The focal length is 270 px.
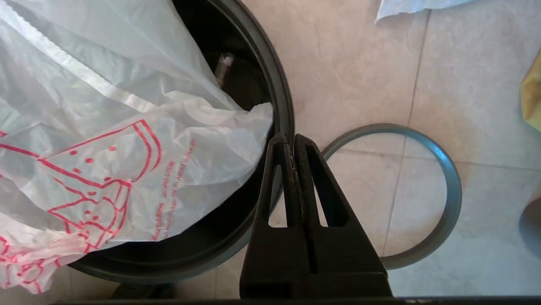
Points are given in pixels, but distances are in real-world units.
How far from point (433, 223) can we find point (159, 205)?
45.7 centimetres

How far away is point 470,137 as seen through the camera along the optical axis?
0.43 m

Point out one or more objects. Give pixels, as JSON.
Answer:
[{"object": "hoop", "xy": [440, 169]}]

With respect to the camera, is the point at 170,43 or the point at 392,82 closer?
the point at 170,43

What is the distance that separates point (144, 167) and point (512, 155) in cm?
52.9

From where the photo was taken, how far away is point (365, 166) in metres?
0.46

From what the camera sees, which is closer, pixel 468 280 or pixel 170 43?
pixel 170 43

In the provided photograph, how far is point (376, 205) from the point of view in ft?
1.54

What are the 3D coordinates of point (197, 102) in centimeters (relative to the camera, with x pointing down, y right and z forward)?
(-3.5, -5.2, 18.9)

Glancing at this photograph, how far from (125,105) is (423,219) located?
480 millimetres

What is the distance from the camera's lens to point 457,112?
0.42 metres

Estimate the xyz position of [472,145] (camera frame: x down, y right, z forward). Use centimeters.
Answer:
(-1.2, 32.0, 43.1)

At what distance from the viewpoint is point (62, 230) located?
199 mm

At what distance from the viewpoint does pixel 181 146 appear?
0.600ft

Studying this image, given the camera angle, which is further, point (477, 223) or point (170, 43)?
point (477, 223)

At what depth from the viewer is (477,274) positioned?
478 mm

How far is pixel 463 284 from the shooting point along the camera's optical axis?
1.591 ft

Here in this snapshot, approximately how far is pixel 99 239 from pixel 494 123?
0.54 metres
